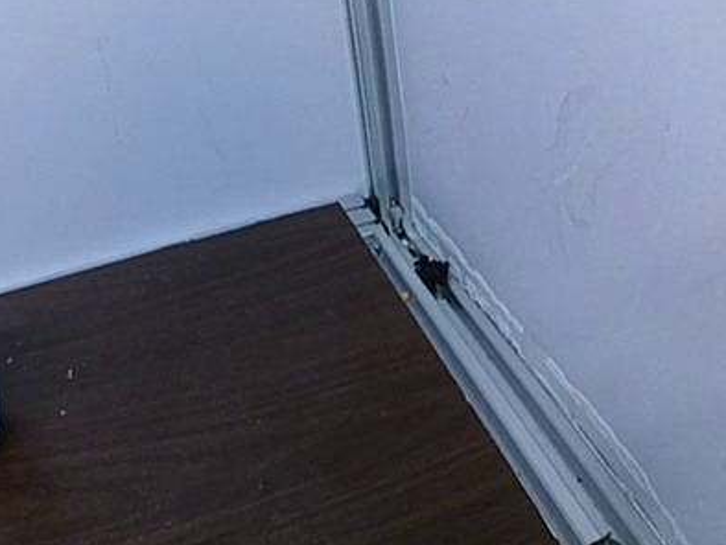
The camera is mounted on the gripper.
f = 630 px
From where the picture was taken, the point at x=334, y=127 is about 52 cm away.
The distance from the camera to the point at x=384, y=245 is 47 cm.
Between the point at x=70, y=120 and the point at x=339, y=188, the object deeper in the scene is the point at x=339, y=188.
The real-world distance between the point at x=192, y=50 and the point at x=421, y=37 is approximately 18 cm.
